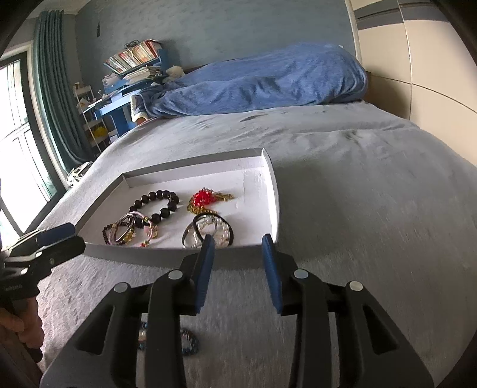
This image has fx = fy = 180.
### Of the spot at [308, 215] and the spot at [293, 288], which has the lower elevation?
spot at [308, 215]

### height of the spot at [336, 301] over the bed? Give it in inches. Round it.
3

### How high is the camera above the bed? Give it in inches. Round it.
6

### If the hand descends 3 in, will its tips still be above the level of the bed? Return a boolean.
false

